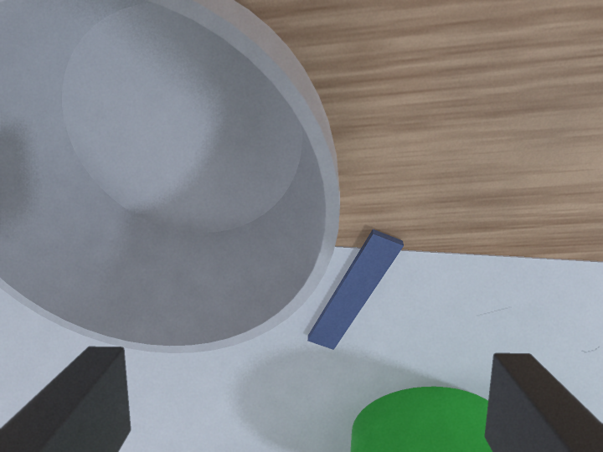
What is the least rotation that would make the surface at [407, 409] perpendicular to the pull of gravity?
87 degrees.
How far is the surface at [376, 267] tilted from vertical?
90 degrees.
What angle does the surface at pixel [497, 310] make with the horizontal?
0 degrees.
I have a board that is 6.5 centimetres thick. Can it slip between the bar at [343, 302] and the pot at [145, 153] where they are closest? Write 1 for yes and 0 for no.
0
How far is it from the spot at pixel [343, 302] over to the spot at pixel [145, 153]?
9.9 centimetres.
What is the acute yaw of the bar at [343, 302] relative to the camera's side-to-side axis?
68 degrees.
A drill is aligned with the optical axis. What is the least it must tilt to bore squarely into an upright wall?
56 degrees.
